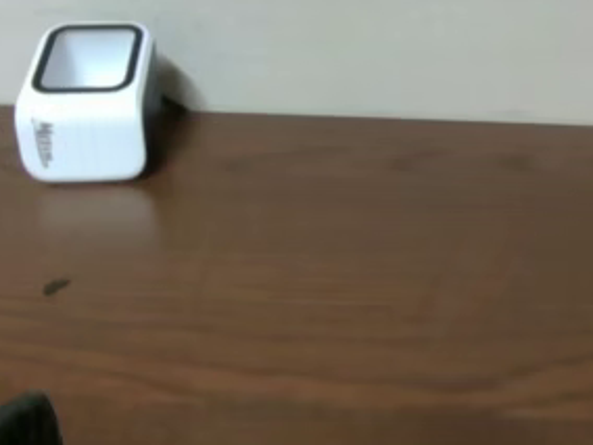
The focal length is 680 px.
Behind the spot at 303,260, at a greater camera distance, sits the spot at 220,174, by 0.10 m.
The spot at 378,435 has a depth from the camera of 0.30 m.
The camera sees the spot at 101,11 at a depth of 0.60 m.
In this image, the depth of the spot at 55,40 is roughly 0.55 m.
